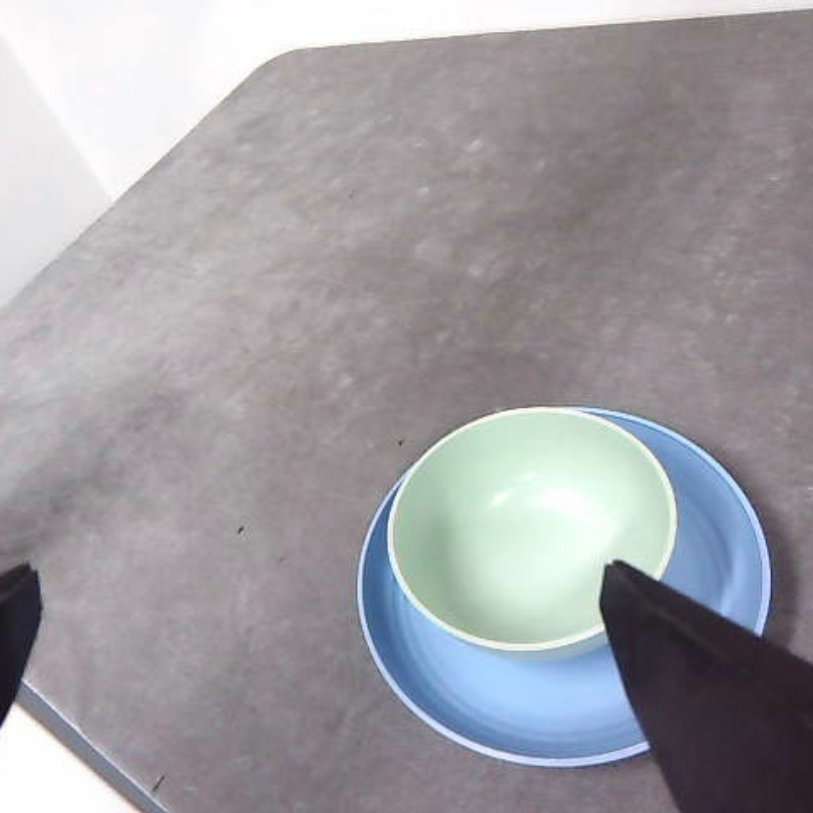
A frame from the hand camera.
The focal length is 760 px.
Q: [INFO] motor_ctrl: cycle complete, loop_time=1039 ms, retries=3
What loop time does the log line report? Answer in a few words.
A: 1039 ms
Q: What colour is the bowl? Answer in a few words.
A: Pale green
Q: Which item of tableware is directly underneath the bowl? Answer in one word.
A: Plate
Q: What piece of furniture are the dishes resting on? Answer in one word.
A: Table
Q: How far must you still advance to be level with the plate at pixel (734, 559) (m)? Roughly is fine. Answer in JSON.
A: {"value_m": 0.21}
